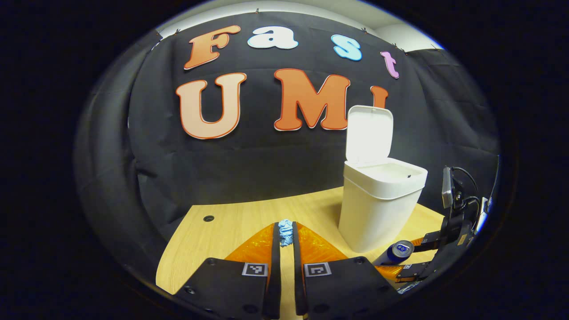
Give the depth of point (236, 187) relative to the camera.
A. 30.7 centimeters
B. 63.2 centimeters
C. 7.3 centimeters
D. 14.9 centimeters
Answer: B
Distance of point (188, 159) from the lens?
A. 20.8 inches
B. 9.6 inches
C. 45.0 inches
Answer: A
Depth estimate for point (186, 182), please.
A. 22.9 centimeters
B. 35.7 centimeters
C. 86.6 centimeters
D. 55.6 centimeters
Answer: D
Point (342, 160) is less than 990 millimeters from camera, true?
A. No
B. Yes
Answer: B
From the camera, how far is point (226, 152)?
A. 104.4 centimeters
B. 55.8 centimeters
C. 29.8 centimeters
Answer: B
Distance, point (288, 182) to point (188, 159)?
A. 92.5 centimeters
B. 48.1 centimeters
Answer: B
